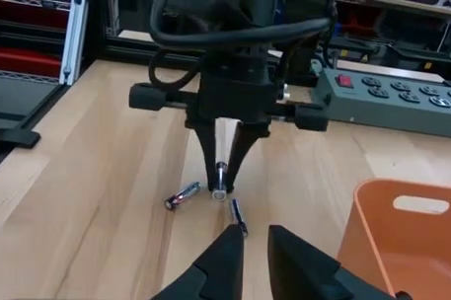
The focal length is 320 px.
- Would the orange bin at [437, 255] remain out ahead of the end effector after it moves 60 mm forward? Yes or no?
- yes
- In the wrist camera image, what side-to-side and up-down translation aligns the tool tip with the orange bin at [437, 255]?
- Jog 174 mm to the right and 103 mm down.
